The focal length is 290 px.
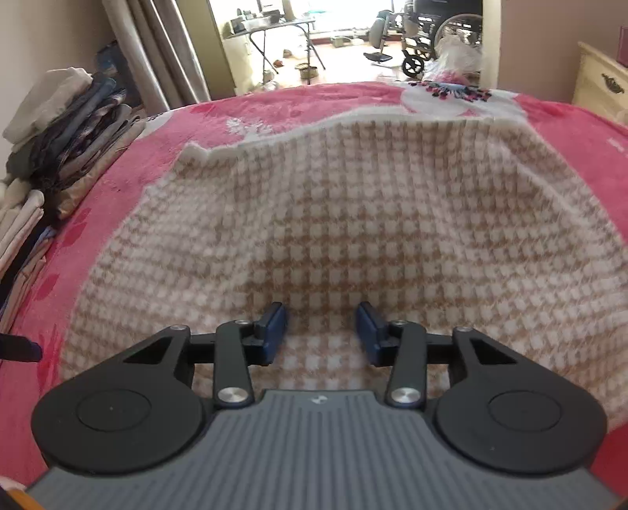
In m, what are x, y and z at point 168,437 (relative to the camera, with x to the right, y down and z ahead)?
(-0.030, 0.035, 0.045)

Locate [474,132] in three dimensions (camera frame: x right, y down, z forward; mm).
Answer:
(108, -90, 172)

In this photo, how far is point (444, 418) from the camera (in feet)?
0.168

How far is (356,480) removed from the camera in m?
0.039

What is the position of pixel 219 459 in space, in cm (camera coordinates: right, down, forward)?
(-1.8, 3.7, 4.2)

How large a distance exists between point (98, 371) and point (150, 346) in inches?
0.82

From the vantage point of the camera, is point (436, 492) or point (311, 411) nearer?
point (436, 492)

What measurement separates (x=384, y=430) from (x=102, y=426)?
2.35 inches

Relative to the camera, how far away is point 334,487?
0.038 meters

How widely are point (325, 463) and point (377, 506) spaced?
14 millimetres

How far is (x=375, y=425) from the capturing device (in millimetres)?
52

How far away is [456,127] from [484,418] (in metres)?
0.187

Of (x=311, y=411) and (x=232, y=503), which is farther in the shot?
(x=311, y=411)

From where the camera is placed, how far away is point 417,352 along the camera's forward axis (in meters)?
0.078

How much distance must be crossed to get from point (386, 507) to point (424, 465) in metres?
0.013

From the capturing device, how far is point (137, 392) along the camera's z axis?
5.4 centimetres

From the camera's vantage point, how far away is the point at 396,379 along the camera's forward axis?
0.067 meters

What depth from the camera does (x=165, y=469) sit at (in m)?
0.037

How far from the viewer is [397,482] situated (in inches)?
1.50

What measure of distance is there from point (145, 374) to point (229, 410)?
2.5cm
